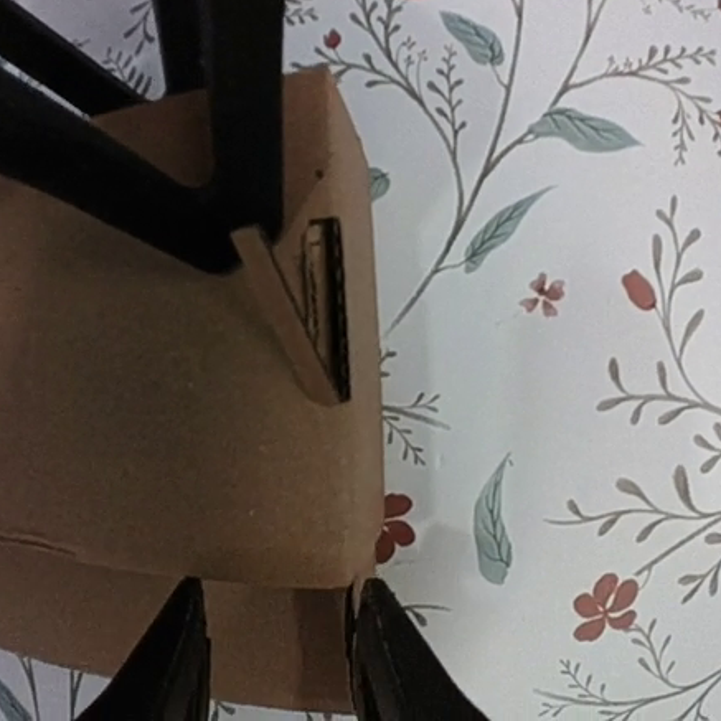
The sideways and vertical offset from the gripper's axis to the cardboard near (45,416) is 4.6 centimeters left and 2.7 centimeters up.
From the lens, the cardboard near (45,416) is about 10.1 centimeters away.
